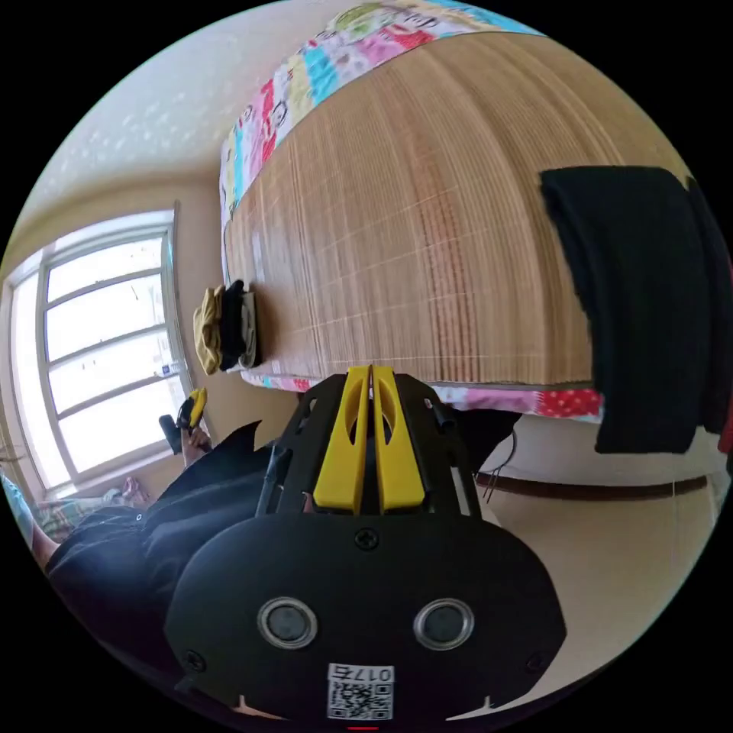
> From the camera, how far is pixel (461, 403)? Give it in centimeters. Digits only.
23.7
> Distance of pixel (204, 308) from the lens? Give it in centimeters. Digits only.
51.0
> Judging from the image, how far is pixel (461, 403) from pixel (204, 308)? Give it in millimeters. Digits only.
683
